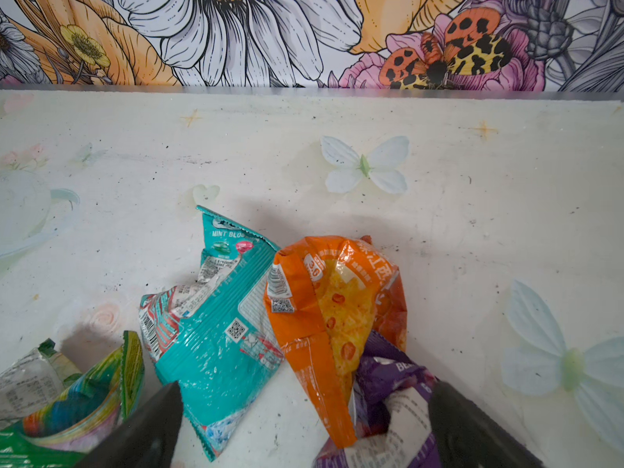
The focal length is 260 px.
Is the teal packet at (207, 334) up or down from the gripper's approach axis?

down

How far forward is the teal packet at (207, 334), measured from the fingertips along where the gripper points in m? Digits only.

0.074

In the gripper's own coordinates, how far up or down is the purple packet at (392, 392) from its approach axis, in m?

down: 0.058

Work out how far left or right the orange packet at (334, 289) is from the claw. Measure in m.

right: 0.022

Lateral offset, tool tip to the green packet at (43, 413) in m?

left: 0.151

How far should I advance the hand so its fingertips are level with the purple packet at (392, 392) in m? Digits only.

0.044

